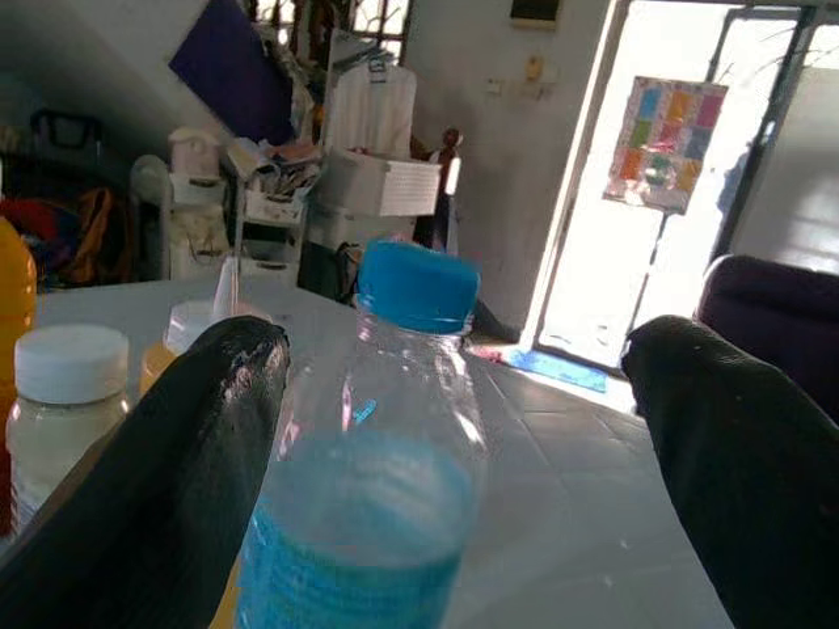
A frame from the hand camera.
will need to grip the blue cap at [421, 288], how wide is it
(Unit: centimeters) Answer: 2.1 centimeters.
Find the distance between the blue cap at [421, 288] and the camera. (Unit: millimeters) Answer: 129 millimeters.
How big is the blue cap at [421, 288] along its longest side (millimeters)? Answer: 30 millimeters.
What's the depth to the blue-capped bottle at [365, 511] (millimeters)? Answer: 125 millimeters.
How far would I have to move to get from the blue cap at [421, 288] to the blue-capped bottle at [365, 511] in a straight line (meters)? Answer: 0.055 meters.
